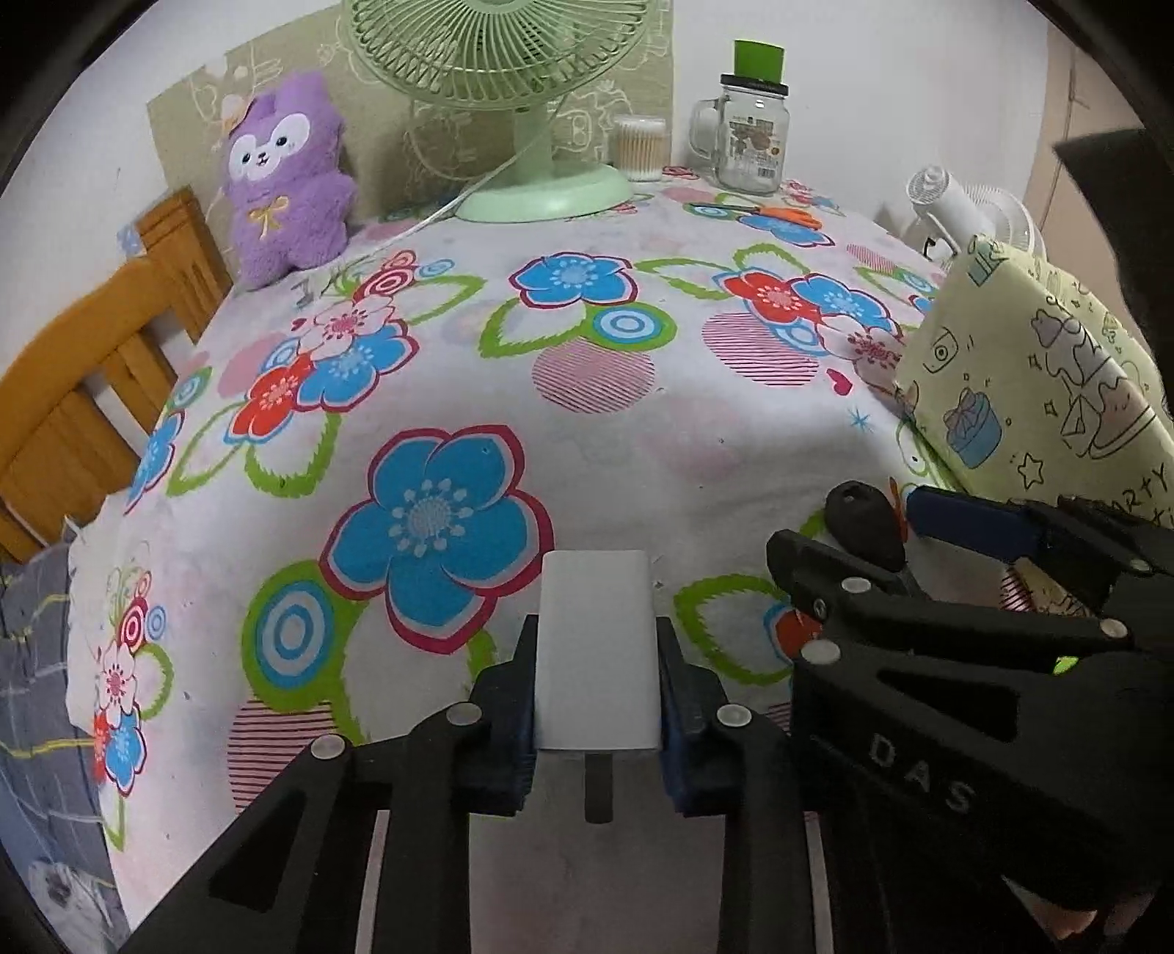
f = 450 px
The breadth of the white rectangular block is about 2.5 centimeters.
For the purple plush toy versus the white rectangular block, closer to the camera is the white rectangular block.
